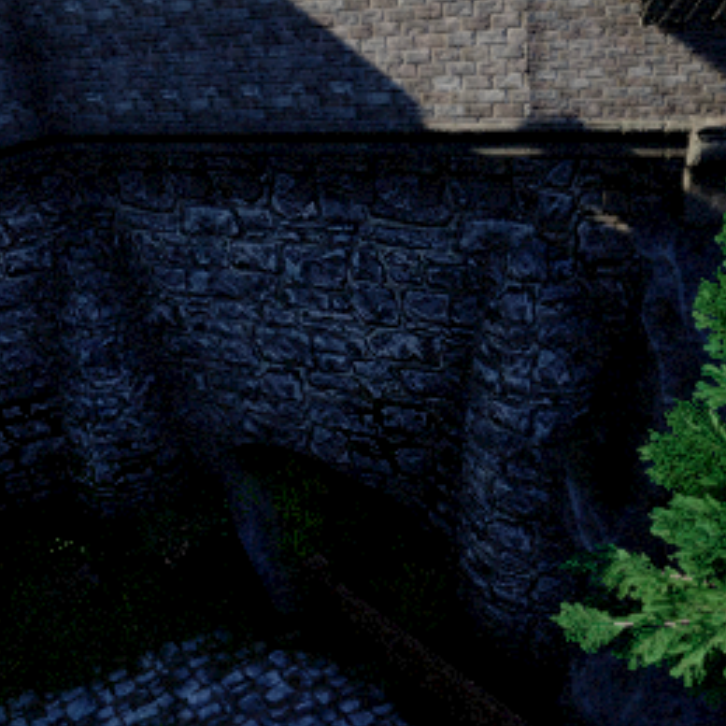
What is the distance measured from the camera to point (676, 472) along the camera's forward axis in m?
8.86

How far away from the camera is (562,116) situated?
11891mm

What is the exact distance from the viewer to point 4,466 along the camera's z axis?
18395 millimetres

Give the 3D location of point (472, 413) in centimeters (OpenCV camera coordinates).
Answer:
(154, 73, 1465)

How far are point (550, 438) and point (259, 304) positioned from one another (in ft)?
17.6

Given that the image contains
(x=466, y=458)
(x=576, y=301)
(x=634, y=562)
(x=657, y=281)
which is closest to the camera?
(x=634, y=562)

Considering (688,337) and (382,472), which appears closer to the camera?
(688,337)

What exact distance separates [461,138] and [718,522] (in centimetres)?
648

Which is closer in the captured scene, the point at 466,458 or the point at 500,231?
the point at 500,231

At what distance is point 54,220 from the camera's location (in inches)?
644

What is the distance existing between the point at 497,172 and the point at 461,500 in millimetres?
5515

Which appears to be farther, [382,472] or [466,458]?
[382,472]

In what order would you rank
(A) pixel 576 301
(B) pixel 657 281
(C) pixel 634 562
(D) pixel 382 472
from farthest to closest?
1. (D) pixel 382 472
2. (A) pixel 576 301
3. (B) pixel 657 281
4. (C) pixel 634 562

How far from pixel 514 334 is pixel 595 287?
1.25 metres

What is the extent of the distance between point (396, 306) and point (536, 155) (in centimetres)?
359

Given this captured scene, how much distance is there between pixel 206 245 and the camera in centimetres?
1576

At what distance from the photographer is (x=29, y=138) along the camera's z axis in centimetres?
1496

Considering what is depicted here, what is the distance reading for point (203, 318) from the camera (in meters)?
16.7

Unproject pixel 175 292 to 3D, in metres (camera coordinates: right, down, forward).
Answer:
(-3.61, -1.36, 16.68)

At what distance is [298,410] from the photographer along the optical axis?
55.8 ft

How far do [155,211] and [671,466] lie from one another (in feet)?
33.2

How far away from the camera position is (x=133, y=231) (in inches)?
640

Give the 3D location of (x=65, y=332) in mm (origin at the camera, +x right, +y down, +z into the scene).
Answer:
(-5962, -630, 17153)
